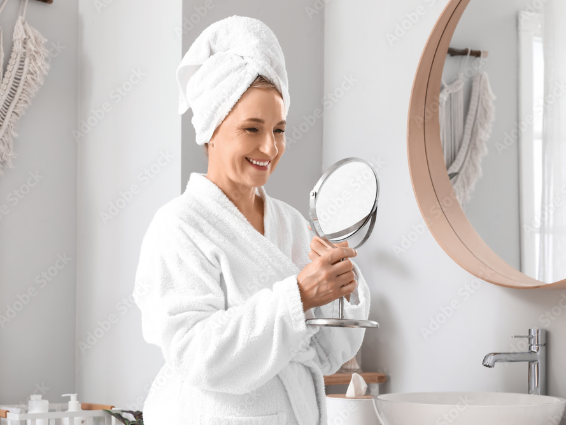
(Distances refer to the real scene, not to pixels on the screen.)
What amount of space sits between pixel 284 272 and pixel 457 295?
1.95ft

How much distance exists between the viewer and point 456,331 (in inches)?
60.8

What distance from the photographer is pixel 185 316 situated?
3.16ft

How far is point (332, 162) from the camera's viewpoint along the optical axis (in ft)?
6.58

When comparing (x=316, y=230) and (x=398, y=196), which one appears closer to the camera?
(x=316, y=230)

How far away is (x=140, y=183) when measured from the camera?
2.01 metres

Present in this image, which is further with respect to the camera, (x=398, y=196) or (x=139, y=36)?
(x=139, y=36)

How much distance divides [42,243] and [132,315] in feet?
1.69

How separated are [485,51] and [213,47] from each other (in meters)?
0.69

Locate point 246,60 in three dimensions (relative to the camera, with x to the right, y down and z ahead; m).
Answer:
(-0.06, -0.26, 1.10)

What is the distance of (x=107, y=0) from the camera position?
7.46ft

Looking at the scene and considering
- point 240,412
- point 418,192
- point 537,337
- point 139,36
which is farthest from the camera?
point 139,36

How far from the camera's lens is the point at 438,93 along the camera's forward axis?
5.24 ft

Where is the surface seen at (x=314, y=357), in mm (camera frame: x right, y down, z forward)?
(57, 261, 1170)

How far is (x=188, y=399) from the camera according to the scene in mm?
1046

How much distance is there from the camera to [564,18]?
133 centimetres

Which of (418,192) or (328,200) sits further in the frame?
(418,192)

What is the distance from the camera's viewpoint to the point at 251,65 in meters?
1.09

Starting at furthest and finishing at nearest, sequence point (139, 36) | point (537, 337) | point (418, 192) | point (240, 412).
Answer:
point (139, 36) → point (418, 192) → point (537, 337) → point (240, 412)

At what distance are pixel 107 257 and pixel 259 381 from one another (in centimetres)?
133

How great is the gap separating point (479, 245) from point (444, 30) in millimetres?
513

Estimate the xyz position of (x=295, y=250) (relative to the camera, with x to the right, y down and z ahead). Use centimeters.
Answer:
(2, 7, 125)

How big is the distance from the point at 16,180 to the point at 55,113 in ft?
0.93
